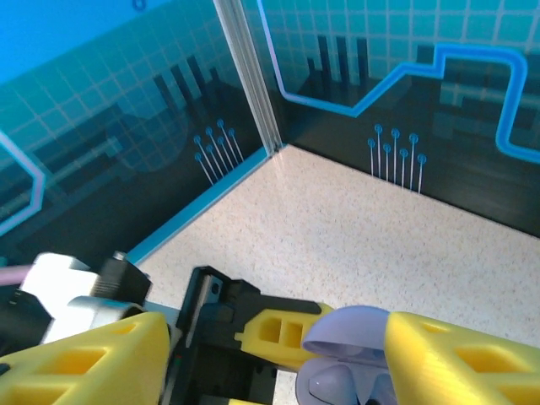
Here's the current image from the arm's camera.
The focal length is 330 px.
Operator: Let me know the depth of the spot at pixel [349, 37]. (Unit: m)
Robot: 0.56 m.
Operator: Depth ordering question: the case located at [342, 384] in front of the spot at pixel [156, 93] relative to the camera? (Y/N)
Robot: Y.
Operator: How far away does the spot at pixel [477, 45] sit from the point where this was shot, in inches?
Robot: 17 in.
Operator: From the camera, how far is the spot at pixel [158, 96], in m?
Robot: 0.69 m.
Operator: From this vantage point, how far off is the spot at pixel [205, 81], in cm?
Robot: 75 cm.
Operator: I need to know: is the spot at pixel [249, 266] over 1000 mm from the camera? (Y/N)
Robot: N.
